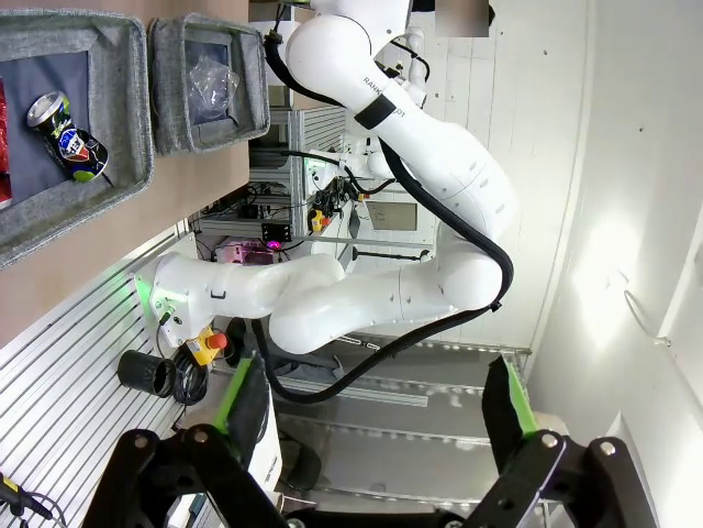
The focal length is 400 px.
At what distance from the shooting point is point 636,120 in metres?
1.923

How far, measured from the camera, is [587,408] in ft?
7.521

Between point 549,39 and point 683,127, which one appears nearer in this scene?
point 683,127

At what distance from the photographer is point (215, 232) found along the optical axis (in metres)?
1.989

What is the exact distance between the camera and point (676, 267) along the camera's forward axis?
1529 mm

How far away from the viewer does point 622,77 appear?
2054 millimetres

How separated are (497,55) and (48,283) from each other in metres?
3.233

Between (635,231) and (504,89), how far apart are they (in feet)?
5.031

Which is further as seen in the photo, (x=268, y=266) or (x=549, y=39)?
(x=549, y=39)

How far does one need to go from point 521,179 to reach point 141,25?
318.0 cm

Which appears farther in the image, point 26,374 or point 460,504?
point 460,504

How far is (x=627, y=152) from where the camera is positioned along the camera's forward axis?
2.067m

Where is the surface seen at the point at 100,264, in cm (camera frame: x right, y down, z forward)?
(-34.7, -0.7, 46.5)

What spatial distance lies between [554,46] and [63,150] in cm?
331.9

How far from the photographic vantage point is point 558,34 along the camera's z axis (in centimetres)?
247.9

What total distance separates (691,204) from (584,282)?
135.0cm

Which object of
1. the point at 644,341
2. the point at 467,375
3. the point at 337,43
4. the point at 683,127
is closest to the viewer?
the point at 337,43

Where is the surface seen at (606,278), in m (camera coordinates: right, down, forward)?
(1.694, 0.064, 2.328)

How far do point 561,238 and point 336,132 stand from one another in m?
2.134

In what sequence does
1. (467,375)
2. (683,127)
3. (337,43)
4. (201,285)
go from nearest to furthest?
(337,43) < (201,285) < (683,127) < (467,375)

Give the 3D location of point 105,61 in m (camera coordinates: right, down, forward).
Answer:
(-0.313, -0.260, 0.381)

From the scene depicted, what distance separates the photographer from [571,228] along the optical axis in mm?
3047

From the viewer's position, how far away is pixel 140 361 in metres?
0.695
